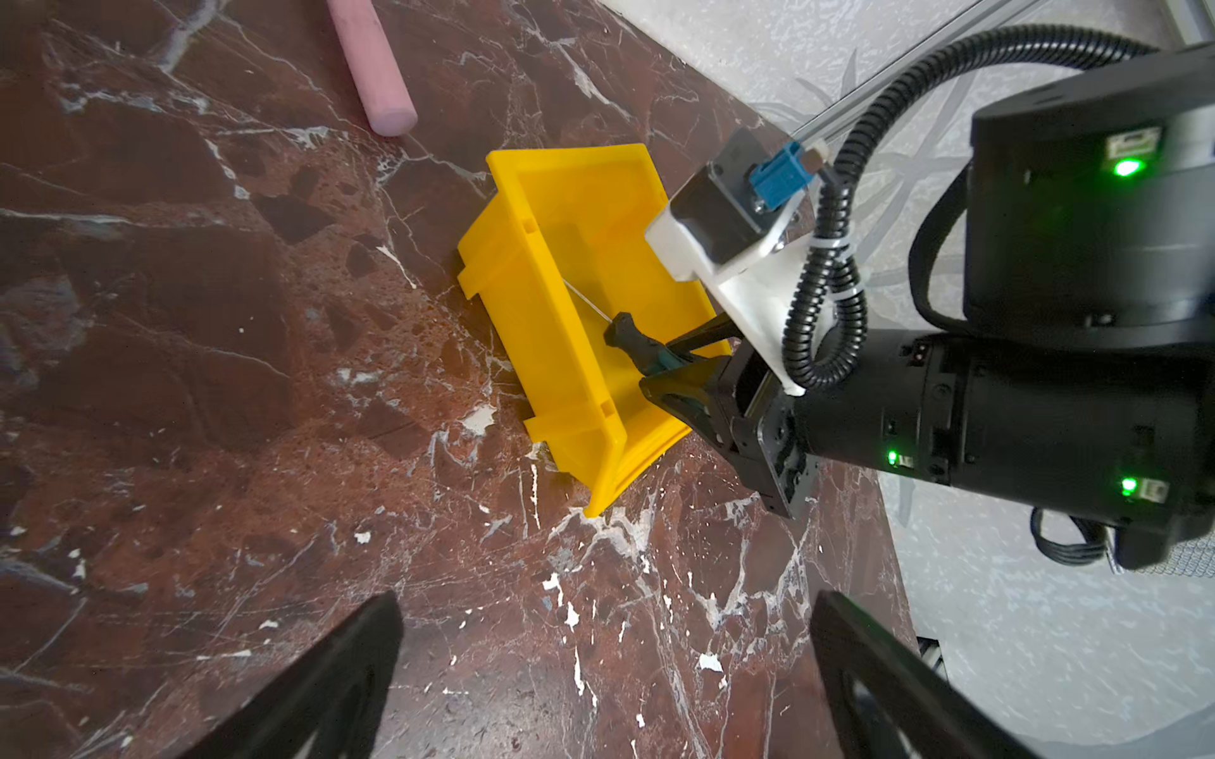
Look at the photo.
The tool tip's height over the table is 152 millimetres.
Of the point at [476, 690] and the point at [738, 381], the point at [476, 690] is lower.
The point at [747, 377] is 130 millimetres above the table.
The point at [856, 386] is 167 millimetres above the table.
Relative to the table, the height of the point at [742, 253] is 158 millimetres.
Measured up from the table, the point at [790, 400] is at 142 millimetres.
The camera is 235 millimetres above the table.
